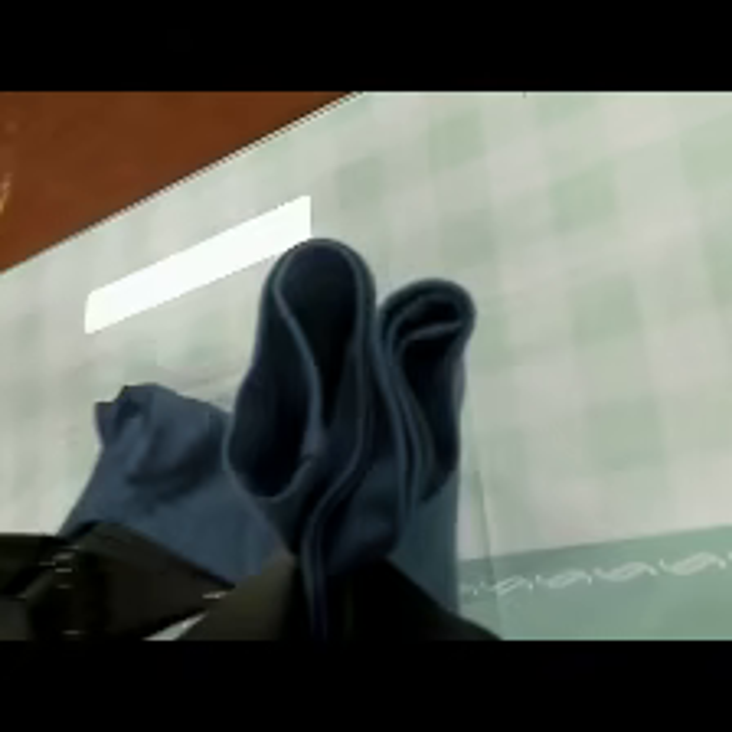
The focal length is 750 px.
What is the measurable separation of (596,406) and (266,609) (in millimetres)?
343

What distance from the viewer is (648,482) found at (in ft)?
1.358

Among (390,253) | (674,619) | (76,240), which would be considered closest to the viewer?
(674,619)

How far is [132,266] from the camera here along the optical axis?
696mm

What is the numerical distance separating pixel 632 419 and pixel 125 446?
377 millimetres

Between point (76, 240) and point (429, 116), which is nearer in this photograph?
point (429, 116)

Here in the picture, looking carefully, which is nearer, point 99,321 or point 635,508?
point 635,508

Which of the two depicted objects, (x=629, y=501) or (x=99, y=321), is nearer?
(x=629, y=501)

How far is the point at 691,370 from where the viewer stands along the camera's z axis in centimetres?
41.2

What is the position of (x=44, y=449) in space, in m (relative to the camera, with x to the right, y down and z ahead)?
(-0.261, 0.040, 0.715)

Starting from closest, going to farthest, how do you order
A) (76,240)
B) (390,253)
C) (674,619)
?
(674,619) < (390,253) < (76,240)

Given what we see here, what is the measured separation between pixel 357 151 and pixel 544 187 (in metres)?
0.157

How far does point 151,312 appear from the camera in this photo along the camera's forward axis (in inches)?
26.30

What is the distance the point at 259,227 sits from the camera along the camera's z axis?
24.23 inches

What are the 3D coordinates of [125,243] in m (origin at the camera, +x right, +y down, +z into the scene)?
(-0.181, -0.155, 0.708)

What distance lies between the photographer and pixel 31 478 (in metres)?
0.717

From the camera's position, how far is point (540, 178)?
1.592 ft

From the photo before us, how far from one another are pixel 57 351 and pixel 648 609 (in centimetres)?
56.9

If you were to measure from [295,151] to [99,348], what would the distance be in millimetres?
256

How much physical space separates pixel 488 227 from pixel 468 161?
0.054 metres

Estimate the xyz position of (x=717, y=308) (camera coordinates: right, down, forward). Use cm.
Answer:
(21.8, -5.4, 41.0)

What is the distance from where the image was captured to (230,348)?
606 mm

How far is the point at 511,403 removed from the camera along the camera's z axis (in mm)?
466
